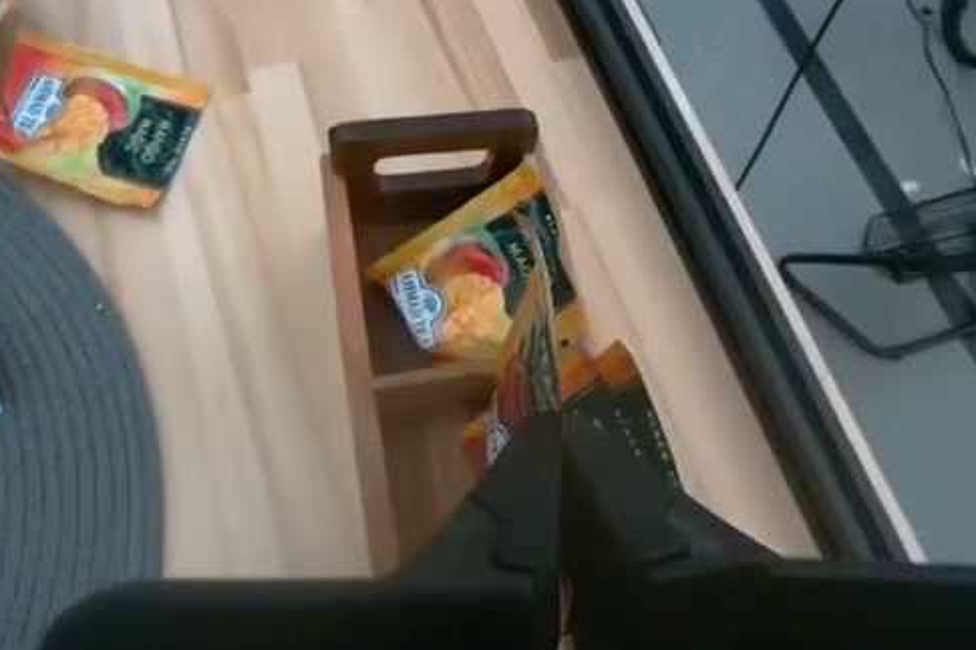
Q1. With the camera at the origin and axes x forward, y left, z up, what are the coordinates of the orange-yellow tea sachet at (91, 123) in centimetres?
A1. (25.9, 16.0, 8.3)

